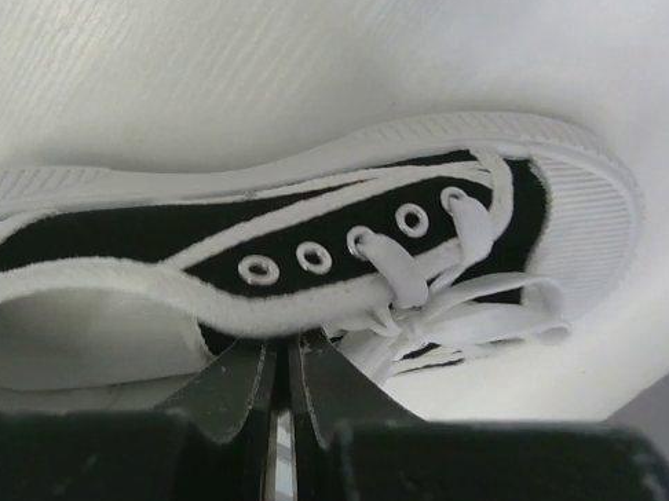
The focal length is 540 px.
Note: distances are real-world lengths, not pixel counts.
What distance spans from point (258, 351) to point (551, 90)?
0.150 meters

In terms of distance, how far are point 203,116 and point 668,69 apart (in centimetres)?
16.5

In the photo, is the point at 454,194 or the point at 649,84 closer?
the point at 454,194

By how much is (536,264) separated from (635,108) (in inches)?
2.88

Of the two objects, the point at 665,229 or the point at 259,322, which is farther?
the point at 665,229

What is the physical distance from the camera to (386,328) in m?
0.140

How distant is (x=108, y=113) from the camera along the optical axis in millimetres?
180

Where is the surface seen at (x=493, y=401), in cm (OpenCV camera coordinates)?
(7.8, 7.4, 27.2)

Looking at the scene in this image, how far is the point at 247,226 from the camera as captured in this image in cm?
13.2

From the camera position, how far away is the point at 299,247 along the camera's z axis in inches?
5.12

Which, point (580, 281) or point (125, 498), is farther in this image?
point (580, 281)

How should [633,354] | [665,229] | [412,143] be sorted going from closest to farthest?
[412,143]
[665,229]
[633,354]

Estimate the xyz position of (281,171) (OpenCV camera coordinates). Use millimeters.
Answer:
(-17, -24, 165)

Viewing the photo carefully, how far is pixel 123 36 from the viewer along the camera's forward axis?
16.8 centimetres

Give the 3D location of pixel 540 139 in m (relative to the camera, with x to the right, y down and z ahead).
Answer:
(0.063, -0.034, 0.169)

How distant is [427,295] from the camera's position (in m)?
0.140

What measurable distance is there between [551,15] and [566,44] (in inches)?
0.47

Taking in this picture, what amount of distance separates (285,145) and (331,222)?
0.066 meters

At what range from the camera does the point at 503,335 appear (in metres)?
0.177

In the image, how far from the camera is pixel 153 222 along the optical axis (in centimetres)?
13.2

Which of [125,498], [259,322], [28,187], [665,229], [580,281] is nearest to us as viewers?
[125,498]

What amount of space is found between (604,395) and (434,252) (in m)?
0.187

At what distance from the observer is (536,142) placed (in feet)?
0.552
